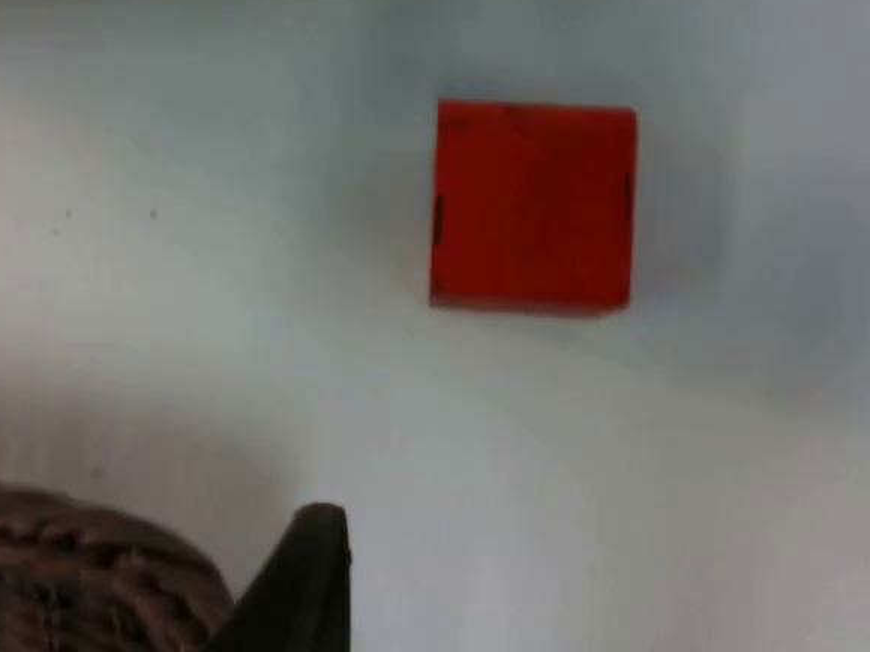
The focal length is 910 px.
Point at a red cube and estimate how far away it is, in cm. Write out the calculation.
Position in the image: (534, 179)
Edge pixels: (435, 203), (631, 212)
Apparent span = √((631 - 435)² + (212 - 203)²) = 196 px
Actual span ≈ 4.9 cm
Distance = focal length × actual span / apparent span = 910 × 4.9 / 196 = 22.8 cm
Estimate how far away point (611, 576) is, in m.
0.268
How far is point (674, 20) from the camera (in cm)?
27.9
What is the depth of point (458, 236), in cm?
22.9
